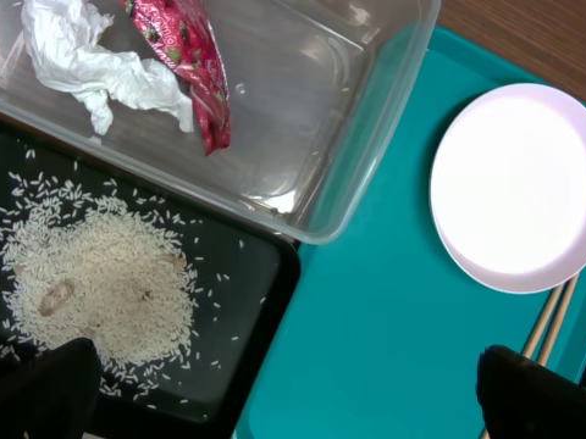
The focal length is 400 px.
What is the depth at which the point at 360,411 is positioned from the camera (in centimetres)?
35.9

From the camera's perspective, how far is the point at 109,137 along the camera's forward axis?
0.306 meters

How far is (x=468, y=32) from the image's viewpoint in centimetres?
36.1

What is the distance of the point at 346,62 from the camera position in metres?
0.338

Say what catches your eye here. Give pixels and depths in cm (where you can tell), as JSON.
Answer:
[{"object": "tissue", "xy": [95, 61], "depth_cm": 26.9}, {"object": "clear tub", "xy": [363, 122]}]

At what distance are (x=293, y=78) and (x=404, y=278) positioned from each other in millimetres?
201

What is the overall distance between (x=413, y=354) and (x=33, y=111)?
37.6 centimetres

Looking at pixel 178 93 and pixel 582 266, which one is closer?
pixel 178 93

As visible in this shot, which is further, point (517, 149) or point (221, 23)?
point (517, 149)

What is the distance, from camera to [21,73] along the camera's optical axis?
0.298 m

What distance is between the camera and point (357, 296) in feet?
1.156

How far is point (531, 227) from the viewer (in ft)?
1.227

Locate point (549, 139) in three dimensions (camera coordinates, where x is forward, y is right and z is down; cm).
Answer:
(37.1, 24.2, -7.5)

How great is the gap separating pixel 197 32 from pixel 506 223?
0.313 m

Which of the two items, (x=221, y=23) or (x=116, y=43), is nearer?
(x=116, y=43)

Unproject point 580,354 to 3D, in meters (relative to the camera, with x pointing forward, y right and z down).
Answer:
(0.382, 0.280, 0.131)

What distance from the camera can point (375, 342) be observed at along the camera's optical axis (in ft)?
1.173

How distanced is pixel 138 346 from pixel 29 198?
0.145 m
